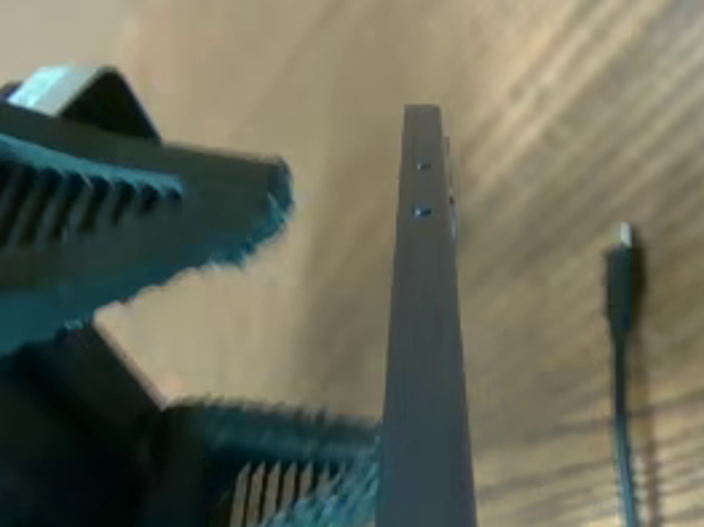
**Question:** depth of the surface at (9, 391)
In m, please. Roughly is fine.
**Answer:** 0.20 m

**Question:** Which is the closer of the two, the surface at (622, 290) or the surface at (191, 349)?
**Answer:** the surface at (622, 290)

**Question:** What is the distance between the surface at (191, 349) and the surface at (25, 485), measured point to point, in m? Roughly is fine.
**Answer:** 0.32 m

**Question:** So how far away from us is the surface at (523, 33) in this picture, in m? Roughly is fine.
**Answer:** 0.29 m

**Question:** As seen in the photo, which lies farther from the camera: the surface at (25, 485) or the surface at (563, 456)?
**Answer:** the surface at (563, 456)

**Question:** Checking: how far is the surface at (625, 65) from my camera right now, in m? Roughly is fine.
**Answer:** 0.25 m

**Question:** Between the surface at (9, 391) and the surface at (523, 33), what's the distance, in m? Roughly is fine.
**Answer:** 0.19 m

